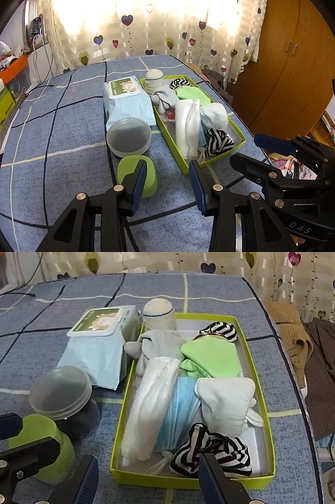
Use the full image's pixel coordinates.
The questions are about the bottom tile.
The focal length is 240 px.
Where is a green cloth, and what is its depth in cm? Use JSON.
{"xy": [210, 359], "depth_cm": 27.5}
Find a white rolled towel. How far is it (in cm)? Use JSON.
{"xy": [152, 398], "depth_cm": 22.0}
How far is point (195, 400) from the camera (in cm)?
23.7
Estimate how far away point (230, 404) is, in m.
0.211
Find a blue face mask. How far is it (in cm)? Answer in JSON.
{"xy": [183, 406], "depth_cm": 23.4}
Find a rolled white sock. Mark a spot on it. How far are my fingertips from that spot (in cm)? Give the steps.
Where the fingertips would meet: pixel (149, 463), depth ~ 12.9 cm
Rolled white sock: pixel (158, 314), depth ~ 30.7 cm
Forward = object depth - fingertip depth = 30.7 - 12.9 = 17.8 cm
Right of the fingertips ~ 1.5 cm
Down from the fingertips ~ -14.8 cm
Distance = sqrt(forward**2 + right**2 + down**2) = sqrt(17.8**2 + 1.5**2 + (-14.8)**2) = 23.2 cm
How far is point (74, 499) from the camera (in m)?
0.082
